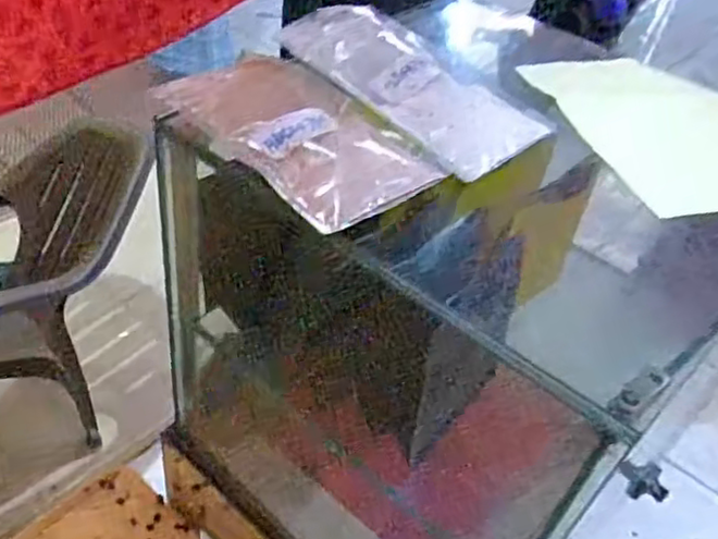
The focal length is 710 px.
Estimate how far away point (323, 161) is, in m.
0.482
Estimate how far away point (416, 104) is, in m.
0.513
